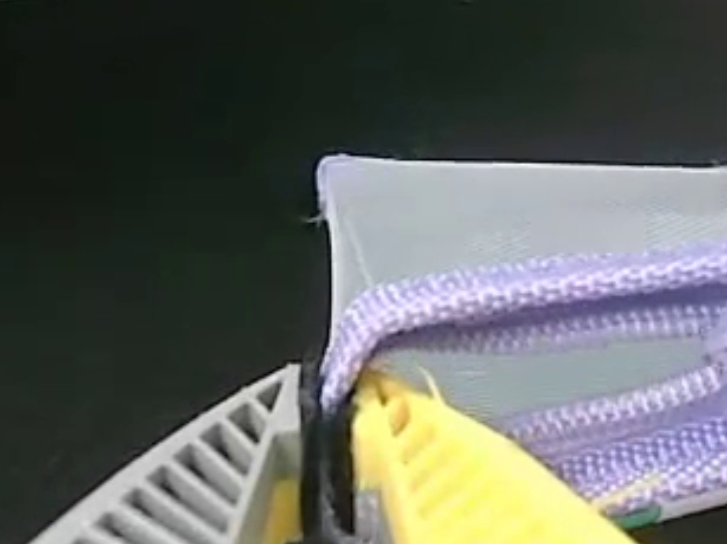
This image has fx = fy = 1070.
Measured in 3D, the distance from pixel column 27, row 162 to pixel column 233, row 22 is 11 centimeters.
The distance from the camera to pixel column 384, row 124 comes out to 38 centimeters.
The scene depth at pixel column 110, row 188 is 37 centimeters.
A straight line from pixel column 110, row 188 to pixel column 155, row 294 would be 6 centimeters long.
In this photo, of pixel column 233, row 22 and pixel column 188, row 232, the more distant one is pixel column 233, row 22.
Between pixel column 138, row 86 and pixel column 155, row 294, the one lying at greater depth is pixel column 138, row 86.
